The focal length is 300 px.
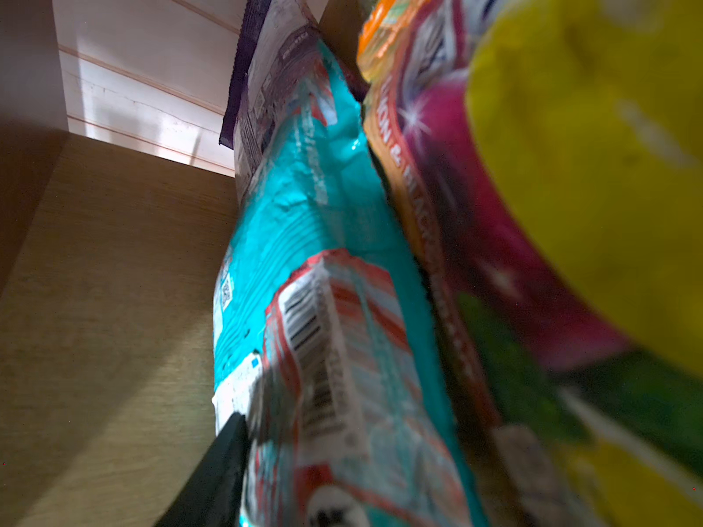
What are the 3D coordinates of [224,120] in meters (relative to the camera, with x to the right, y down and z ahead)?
(-0.110, -0.116, 0.238)

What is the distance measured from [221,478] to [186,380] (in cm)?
11.2

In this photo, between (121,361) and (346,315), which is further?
(121,361)

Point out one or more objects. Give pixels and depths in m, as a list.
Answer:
- teal snack packet (316, 229): 0.073 m
- multicoloured candy packet (452, 229): 0.055 m

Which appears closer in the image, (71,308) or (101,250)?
(71,308)

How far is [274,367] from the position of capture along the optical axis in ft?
0.246

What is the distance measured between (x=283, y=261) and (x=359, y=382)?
0.037 meters

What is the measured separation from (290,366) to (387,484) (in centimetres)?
3.0

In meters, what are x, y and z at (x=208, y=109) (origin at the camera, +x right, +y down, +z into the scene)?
(-0.146, -0.147, 0.278)

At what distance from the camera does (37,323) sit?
125 millimetres

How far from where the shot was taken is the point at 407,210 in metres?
0.070

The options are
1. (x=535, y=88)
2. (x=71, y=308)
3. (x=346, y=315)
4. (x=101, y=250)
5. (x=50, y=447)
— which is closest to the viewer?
(x=535, y=88)

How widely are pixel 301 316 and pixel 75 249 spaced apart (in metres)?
0.170

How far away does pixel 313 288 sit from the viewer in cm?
6.8

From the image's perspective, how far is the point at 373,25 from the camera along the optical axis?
80 millimetres

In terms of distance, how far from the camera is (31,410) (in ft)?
0.364

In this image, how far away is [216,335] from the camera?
122 mm

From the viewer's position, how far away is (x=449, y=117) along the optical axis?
53 millimetres
